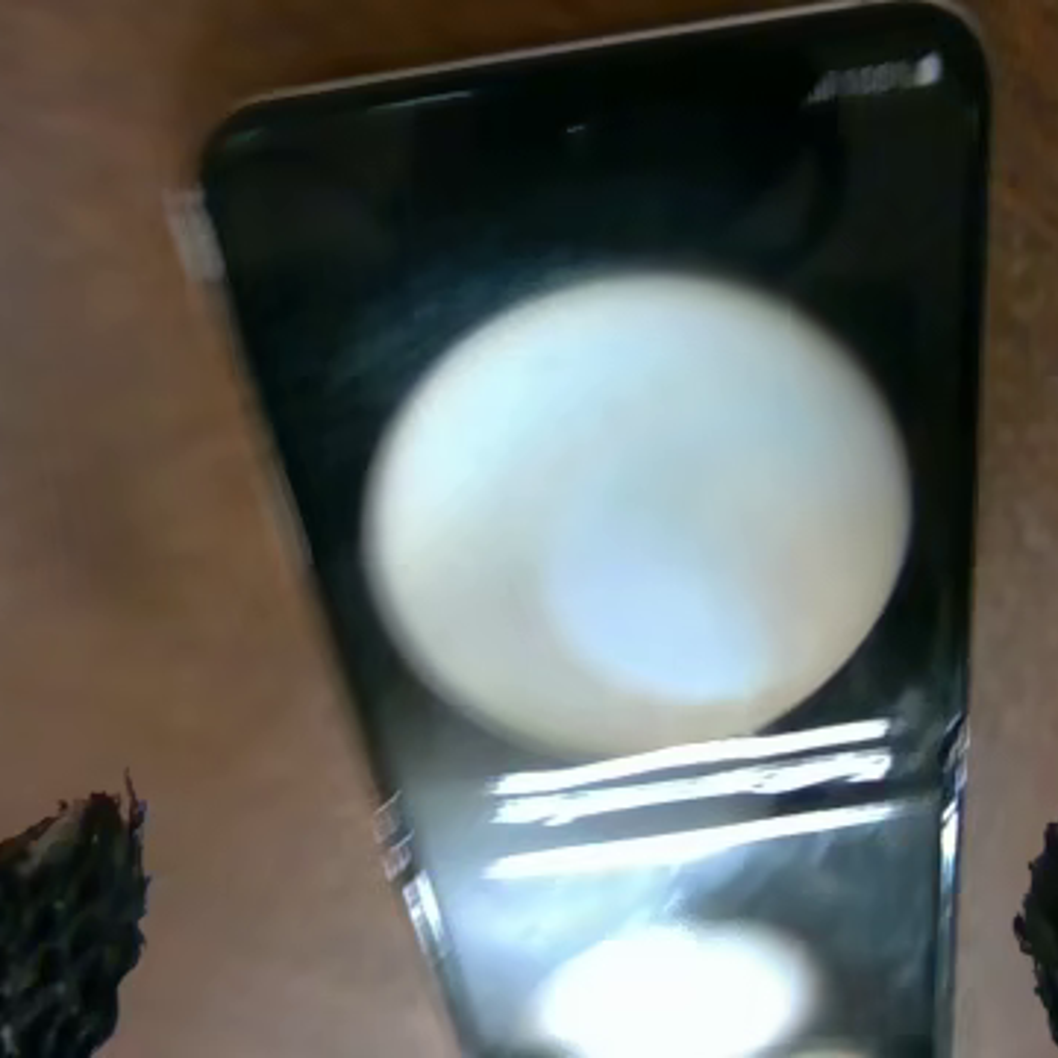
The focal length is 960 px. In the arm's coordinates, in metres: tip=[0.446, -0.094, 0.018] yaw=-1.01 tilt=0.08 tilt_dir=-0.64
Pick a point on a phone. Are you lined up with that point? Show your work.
Phone: at (633, 559)
Going straight down, the gripper lands at: (583, 737)
Offset right in the image ≈ 0.005 m
Offset up in the image ≈ 0.024 m
Image right, in the arm's axes = (cos(yaw), sin(yaw)) = (cos(-1.01), sin(-1.01)) = (0.532, -0.847)
Image up, in the arm's axes = (-sin(yaw), cos(yaw)) = (0.847, 0.532)
Move = offset right × image right + offset up × image up = 0.005 × (0.532, -0.847) + 0.024 × (0.847, 0.532) = (0.023, 0.009) m
Goal = tip + move = (0.446, -0.094) + (0.023, 0.009) = (0.469, -0.085) m
Distance to move = √(0.023² + 0.009²) = 0.025 m
Lined up (within 0.02 m)? 0.025 ≥ 0.02, so no
